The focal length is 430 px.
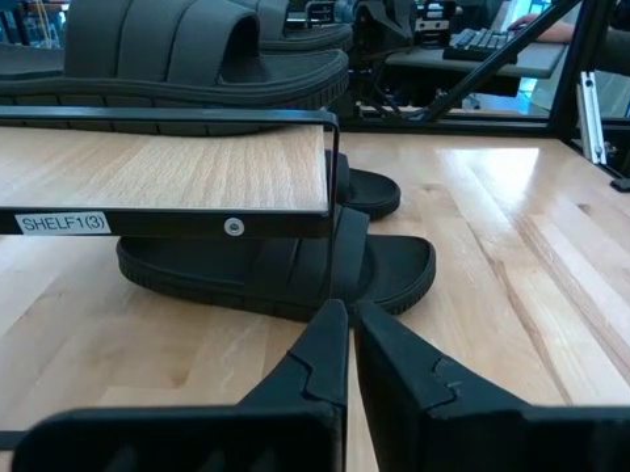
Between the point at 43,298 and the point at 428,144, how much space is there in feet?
1.855

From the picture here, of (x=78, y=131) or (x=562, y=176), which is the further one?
(x=562, y=176)

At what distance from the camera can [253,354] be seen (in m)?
0.294

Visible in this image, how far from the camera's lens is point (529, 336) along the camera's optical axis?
31.4 centimetres

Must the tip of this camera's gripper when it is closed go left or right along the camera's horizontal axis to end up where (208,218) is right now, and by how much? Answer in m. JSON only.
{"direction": "left", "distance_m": 0.047}

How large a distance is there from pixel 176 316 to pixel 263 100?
0.183 m

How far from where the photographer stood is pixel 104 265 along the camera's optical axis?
0.380 meters

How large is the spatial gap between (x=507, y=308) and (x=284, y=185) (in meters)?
0.252

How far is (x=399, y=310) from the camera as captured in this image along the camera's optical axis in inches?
12.87

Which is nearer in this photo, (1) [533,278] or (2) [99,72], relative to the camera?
(2) [99,72]

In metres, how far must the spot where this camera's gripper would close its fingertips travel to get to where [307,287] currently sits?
0.206

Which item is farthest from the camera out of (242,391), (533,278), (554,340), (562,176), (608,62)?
(608,62)

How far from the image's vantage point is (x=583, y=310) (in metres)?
0.342

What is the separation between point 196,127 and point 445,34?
468 millimetres

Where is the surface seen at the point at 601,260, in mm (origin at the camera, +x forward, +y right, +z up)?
(405, 274, -23)

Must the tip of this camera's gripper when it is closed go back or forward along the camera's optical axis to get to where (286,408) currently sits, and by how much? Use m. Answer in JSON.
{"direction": "back", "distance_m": 0.074}

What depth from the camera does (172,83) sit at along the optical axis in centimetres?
22.5

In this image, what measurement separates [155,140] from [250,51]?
9.5 centimetres

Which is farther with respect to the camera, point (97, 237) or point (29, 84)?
point (97, 237)

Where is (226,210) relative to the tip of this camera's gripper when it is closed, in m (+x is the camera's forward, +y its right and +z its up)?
(0.042, -0.041, 0.029)

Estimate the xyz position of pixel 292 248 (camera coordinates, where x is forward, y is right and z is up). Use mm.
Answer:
(340, -19, -10)

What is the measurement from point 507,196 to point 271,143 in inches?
15.95

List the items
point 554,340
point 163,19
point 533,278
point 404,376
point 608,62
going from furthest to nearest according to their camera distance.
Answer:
point 608,62, point 533,278, point 554,340, point 163,19, point 404,376

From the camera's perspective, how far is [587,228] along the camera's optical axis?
456 mm

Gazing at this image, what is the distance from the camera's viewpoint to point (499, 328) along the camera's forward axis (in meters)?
0.322

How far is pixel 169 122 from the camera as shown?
0.217m

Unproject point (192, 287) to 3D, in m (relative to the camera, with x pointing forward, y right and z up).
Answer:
(0.326, -0.095, -0.040)
